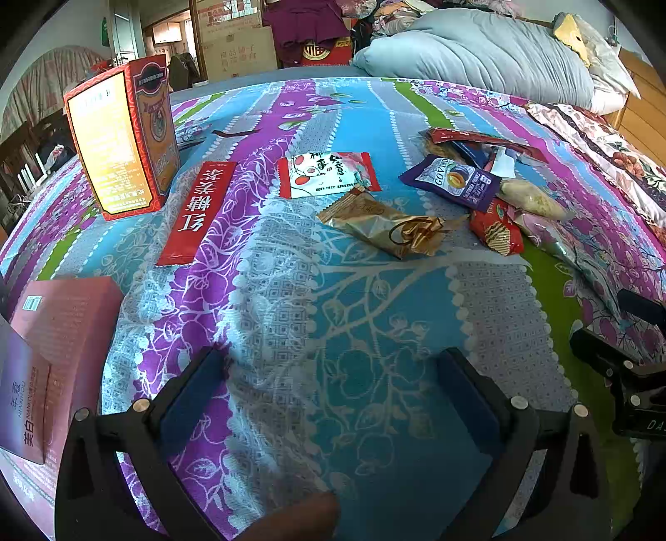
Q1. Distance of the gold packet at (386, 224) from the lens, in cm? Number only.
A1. 13.3

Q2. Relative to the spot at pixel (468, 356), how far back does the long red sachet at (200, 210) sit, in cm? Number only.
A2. 5.5

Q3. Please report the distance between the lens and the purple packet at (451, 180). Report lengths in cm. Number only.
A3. 17.2

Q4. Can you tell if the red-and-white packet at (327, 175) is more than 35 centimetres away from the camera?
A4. No

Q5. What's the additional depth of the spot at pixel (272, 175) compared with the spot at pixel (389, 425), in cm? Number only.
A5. 9.7

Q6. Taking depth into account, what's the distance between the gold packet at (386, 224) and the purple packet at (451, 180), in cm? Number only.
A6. 8.8

